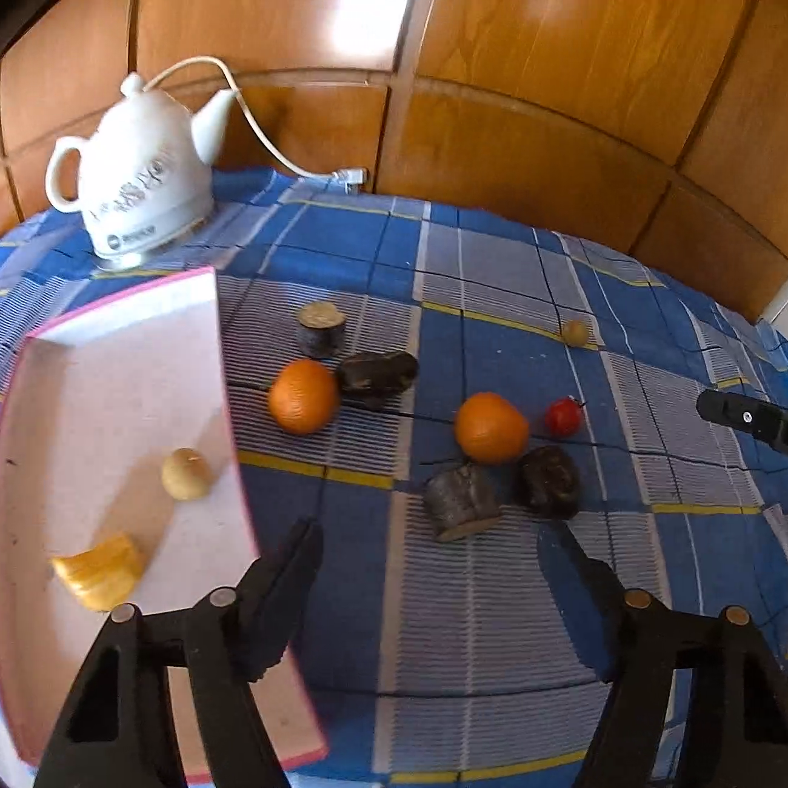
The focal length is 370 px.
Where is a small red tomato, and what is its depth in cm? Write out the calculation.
Location: (562, 417)
Edges: (550, 404), (576, 430)
Apparent span = √((576 − 550)² + (430 − 404)²) = 37 px
Real span ≈ 2.4 cm
Distance from the camera = focal length × real span ÷ apparent span = 370 × 2.4 ÷ 37 = 24.0 cm
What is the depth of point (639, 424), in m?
0.27
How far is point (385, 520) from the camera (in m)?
0.19
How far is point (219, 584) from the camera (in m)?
0.14
